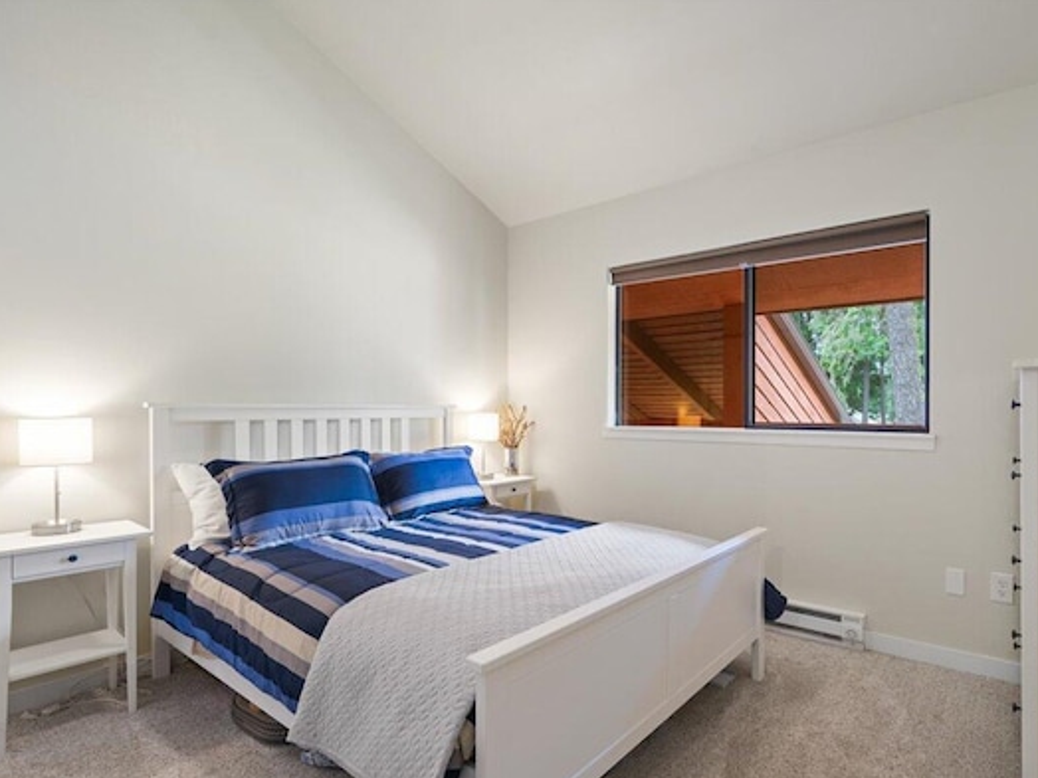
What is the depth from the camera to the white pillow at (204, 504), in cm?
257.4
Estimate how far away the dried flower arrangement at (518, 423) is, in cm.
419.1
